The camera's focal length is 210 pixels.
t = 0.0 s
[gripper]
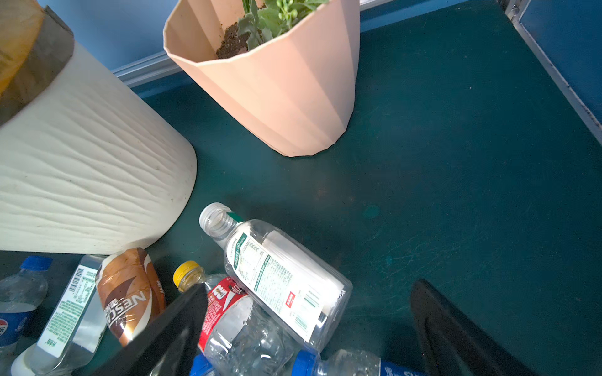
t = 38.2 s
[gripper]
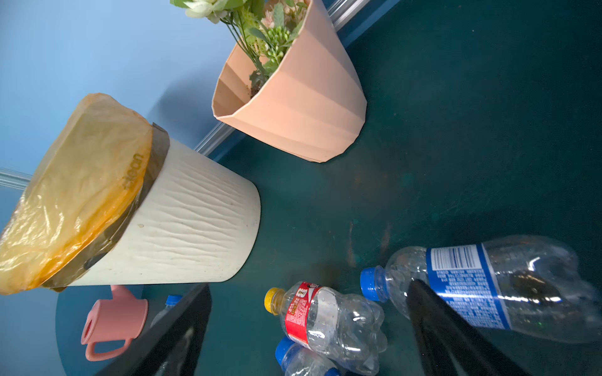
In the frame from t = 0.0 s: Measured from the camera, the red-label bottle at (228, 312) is 8 inches away.
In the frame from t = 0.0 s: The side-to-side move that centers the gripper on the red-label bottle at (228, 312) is 3 inches to the left.
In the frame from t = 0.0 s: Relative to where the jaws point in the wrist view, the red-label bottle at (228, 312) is 5 inches down.
